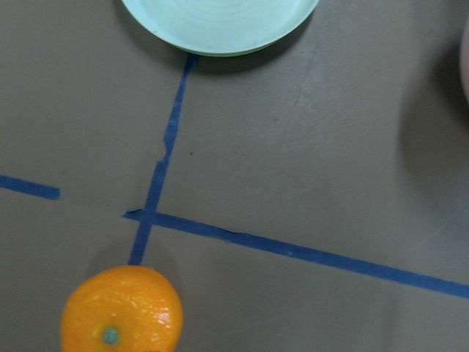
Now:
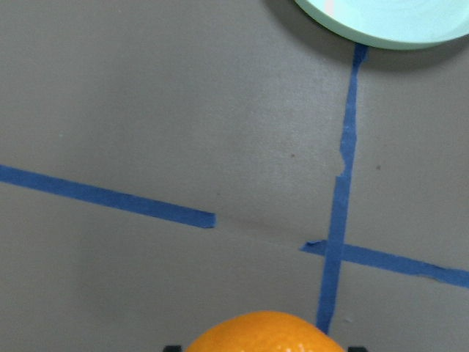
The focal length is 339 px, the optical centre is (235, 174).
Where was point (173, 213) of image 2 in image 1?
[29, 188]
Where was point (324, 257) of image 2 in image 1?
[138, 222]
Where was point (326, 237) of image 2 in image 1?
[142, 207]
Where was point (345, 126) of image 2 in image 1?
[170, 121]
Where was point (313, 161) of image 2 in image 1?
[140, 149]
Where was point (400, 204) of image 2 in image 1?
[205, 182]
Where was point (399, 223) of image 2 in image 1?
[202, 197]
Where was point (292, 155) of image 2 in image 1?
[124, 144]
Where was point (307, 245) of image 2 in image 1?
[127, 213]
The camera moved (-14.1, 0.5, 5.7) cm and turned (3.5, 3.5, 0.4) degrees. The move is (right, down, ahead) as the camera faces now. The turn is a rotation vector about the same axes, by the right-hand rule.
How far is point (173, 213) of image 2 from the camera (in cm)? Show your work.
In image 1: (29, 188)
Lens distortion: small
With the camera's turn undone = (29, 188) rotated by (-3.5, -3.5, -0.4) degrees = (-1, 211)
Shift in x = -1 − 173 = -174 px
Pixels from centre = -1 − 235 = -236 px
Depth = (focal length × move right − pixels from centre × move ahead) / shift = (339 × (-14.1) − (-236) × 5.7) / (-174) = (-4779.9 − (-1345.2)) / (-174) = -3434.7 / (-174) = 19.7 cm
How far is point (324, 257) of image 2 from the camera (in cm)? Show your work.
In image 1: (138, 222)
Lens distortion: small
With the camera's turn undone = (138, 222) rotated by (-3.5, -3.5, -0.4) degrees = (114, 245)
Shift in x = 114 − 324 = -210 px
Pixels from centre = 114 − 235 = -121 px
Depth = (focal length × move right − pixels from centre × move ahead) / shift = (339 × (-14.1) − (-121) × 5.7) / (-210) = (-4779.9 − (-689.7)) / (-210) = -4090.2 / (-210) = 19.5 cm
